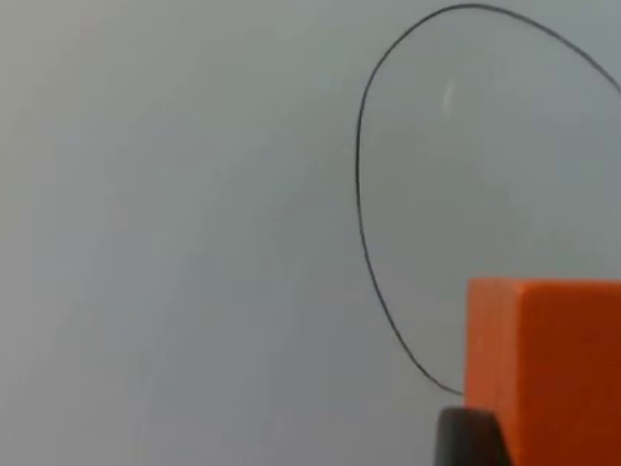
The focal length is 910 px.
Which is closer to the camera if you compare pixel (568, 407) and pixel (35, 224)? Return JSON.
=> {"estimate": "pixel (568, 407)"}
depth of pixel (82, 209)
Report lengths in centimetres. Return JSON.
=> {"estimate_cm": 29.6}
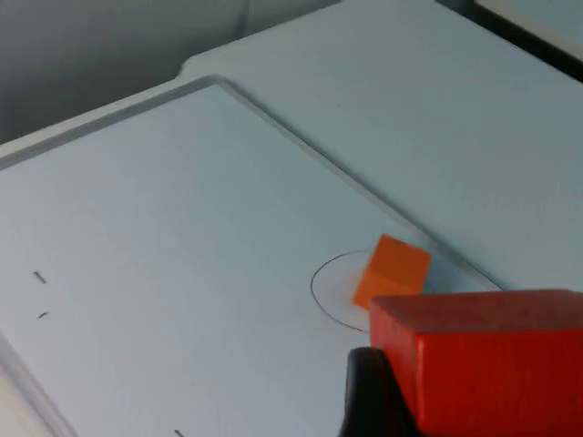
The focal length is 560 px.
Which is closer to the camera if you compare pixel (140, 72) and pixel (305, 414)? Return JSON.
=> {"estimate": "pixel (305, 414)"}
depth of pixel (446, 361)
Report lengths in centimetres. Return JSON.
=> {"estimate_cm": 9.1}
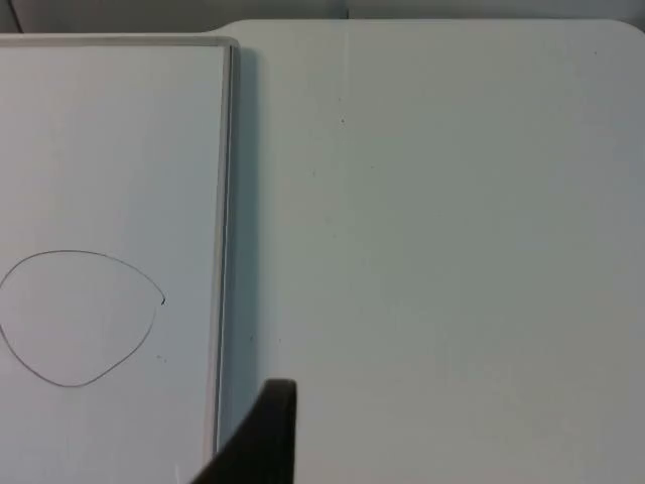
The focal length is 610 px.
Which is closer to the camera if you compare pixel (116, 108) and pixel (389, 28)? Return JSON.
=> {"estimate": "pixel (116, 108)"}
depth of pixel (49, 115)
Report lengths in centimetres. Return JSON.
=> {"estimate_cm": 57.9}
